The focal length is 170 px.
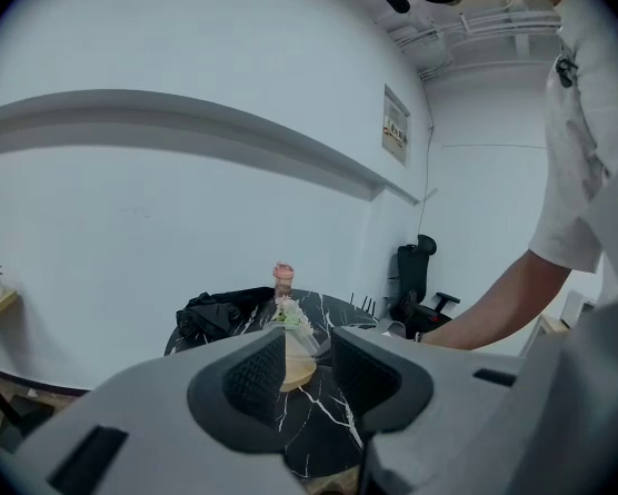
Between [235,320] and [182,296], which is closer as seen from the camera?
[235,320]

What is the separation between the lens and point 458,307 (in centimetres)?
120.8

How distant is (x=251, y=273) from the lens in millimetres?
800

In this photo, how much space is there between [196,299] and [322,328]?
1.495 feet

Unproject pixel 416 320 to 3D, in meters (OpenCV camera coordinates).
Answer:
(0.839, 0.575, 1.127)

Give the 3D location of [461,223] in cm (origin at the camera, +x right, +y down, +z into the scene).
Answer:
(140.0, -22.2, 122.2)

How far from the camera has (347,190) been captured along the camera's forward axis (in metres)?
1.060

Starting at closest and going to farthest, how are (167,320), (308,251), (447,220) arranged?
(167,320), (308,251), (447,220)

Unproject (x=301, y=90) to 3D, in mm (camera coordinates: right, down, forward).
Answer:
(-29, -687, 573)

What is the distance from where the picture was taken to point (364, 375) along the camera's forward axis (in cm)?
6.9

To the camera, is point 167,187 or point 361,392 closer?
point 361,392

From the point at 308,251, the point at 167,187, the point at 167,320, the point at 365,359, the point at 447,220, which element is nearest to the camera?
the point at 365,359

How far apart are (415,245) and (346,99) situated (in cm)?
120.3

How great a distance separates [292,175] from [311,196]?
0.526 ft

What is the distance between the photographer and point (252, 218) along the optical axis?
0.749 meters

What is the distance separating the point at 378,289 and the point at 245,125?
58.65 inches

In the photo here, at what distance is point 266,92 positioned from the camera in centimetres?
49.8

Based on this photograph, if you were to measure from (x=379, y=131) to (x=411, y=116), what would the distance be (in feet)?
2.258

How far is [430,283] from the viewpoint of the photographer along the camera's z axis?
1.443 metres

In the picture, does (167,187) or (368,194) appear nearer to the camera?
(167,187)

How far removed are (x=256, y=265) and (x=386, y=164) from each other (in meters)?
1.046

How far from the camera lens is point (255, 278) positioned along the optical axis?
0.817 metres

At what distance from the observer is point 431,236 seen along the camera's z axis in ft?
4.752
